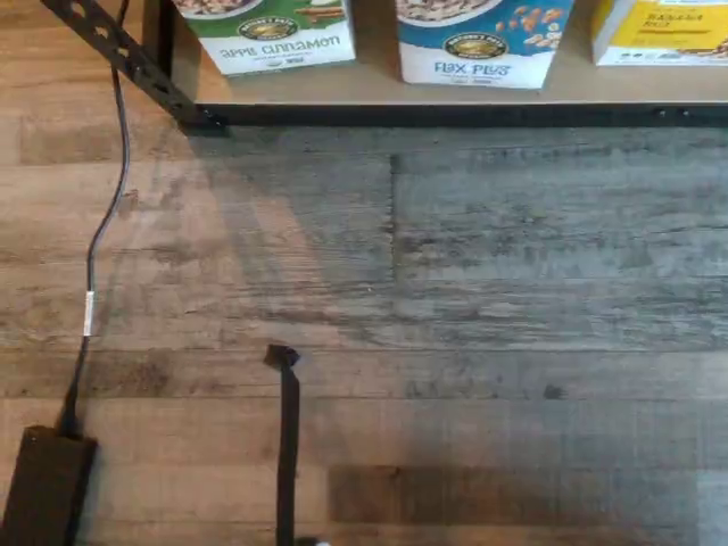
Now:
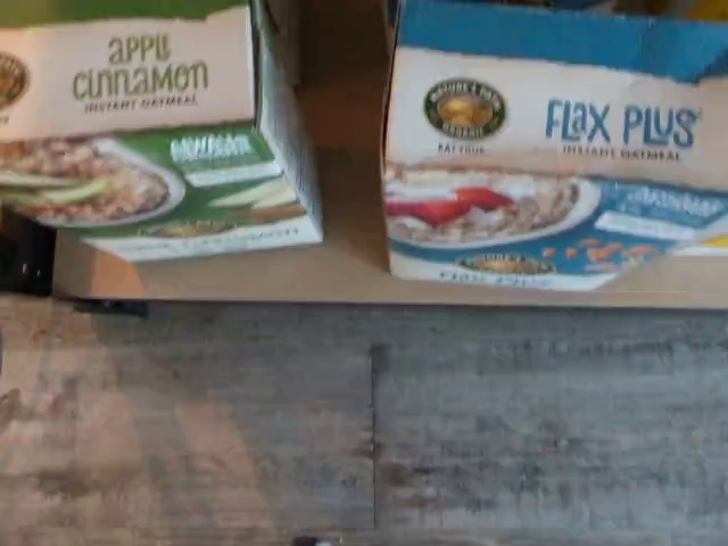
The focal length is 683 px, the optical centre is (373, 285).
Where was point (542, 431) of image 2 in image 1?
[513, 212]
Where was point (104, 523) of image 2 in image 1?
[200, 282]
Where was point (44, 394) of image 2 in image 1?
[156, 193]
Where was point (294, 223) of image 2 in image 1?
[336, 29]
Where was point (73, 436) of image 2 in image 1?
[177, 221]
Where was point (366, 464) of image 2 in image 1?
[387, 237]
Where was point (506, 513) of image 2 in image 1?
[487, 269]
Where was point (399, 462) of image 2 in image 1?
[411, 235]
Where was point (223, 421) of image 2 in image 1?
[284, 210]
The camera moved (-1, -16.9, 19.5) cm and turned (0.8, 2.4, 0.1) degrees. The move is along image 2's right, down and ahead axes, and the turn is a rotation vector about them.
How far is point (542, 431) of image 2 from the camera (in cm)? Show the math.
Match in image 1: (513, 212)
Lens distortion: small
Corrected for the turn = (513, 212) rotated by (-0.8, -2.4, -0.1) degrees = (483, 222)
Disparity in y = 222 - 431 = -209 px
Pixels from centre = 222 - 285 = -63 px
Depth = (focal length × move down - pixels from centre × move ahead) / disparity = (683 × (-16.9) - (-63) × 19.5) / (-209) = (-11542.7 - (-1228.5)) / (-209) = -10314.2 / (-209) = 49.4 cm
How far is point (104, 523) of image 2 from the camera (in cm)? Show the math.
Match in image 1: (200, 282)
Lens distortion: small
Corrected for the turn = (200, 282) rotated by (-0.8, -2.4, -0.1) degrees = (169, 292)
Disparity in y = 292 - 523 = -231 px
Pixels from centre = 292 - 285 = 7 px
Depth = (focal length × move down - pixels from centre × move ahead) / disparity = (683 × (-16.9) - 7 × 19.5) / (-231) = (-11542.7 - 136.5) / (-231) = -11679.2 / (-231) = 50.6 cm
